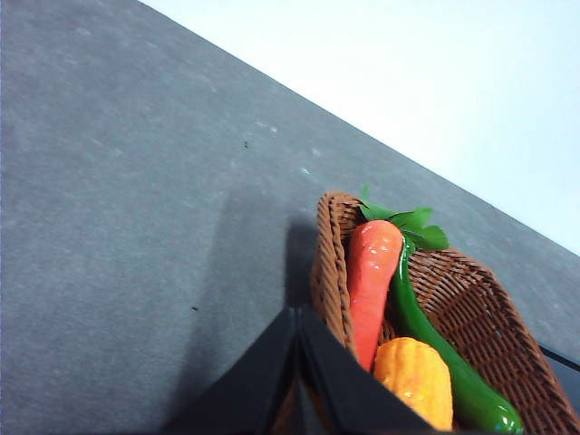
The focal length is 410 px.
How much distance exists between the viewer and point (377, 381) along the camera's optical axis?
8.3 centimetres

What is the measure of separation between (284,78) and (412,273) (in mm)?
463

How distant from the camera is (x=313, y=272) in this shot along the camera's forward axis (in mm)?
321

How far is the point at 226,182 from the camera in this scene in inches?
15.21

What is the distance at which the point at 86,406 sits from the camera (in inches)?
7.33

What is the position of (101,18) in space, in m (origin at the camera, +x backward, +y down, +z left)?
(-0.518, -0.249, 0.250)

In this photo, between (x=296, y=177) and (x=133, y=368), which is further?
(x=296, y=177)

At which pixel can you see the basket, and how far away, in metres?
(331,263), 0.259 metres

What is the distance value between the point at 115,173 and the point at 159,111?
13.0 centimetres

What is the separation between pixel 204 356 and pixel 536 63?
720mm

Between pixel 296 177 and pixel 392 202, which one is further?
pixel 392 202

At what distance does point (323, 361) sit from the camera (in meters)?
0.090

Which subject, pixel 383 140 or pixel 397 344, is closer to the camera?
pixel 397 344

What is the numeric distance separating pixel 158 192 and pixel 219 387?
0.267 m

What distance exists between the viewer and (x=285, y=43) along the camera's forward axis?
2.220 ft

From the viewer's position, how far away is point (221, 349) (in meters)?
0.247

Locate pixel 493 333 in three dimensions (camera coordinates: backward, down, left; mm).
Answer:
(-347, 97, -161)

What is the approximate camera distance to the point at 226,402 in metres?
0.075
